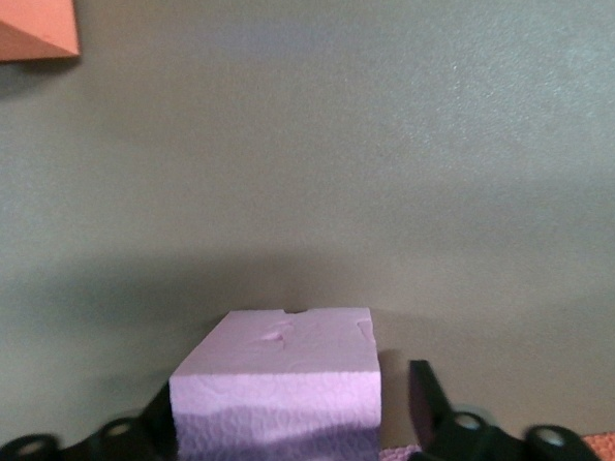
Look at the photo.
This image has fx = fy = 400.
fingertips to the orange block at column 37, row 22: 9.5 centimetres left / 13.4 centimetres up / 0.5 centimetres back.
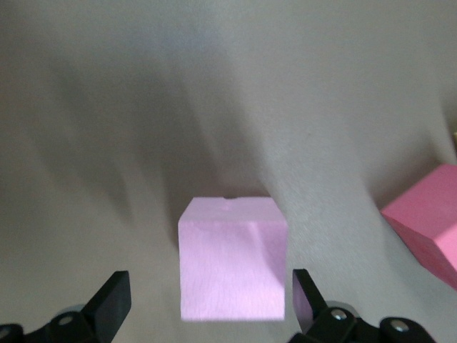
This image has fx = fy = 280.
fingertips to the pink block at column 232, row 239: 1.2 centimetres right / 2.5 centimetres up / 1.1 centimetres back.
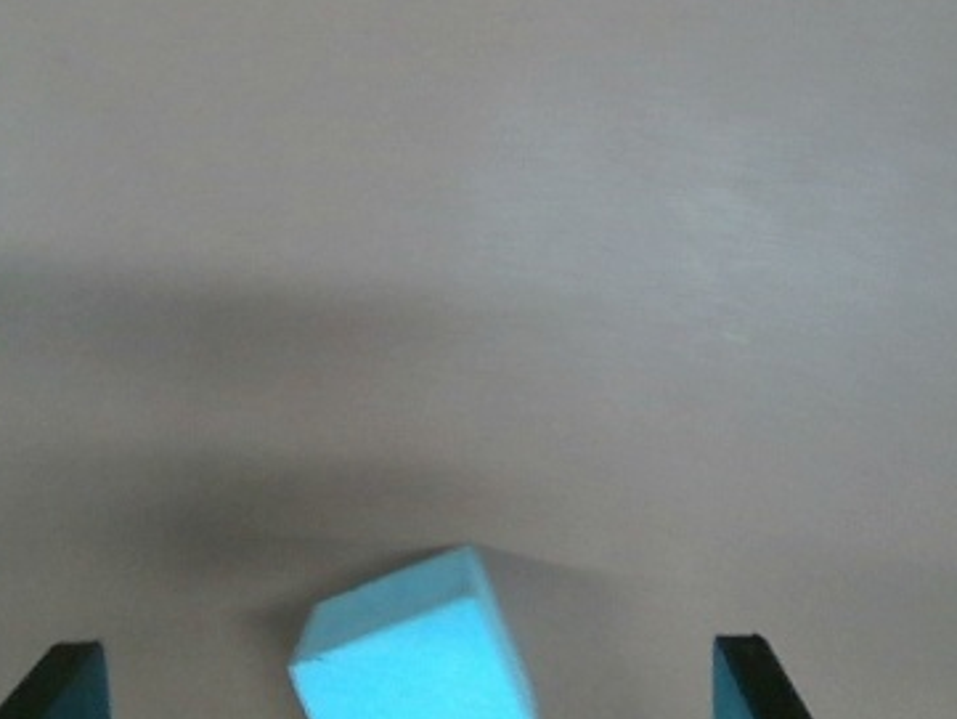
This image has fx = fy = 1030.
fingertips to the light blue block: 0.8 centimetres left / 7.2 centimetres down / 12.3 centimetres forward.
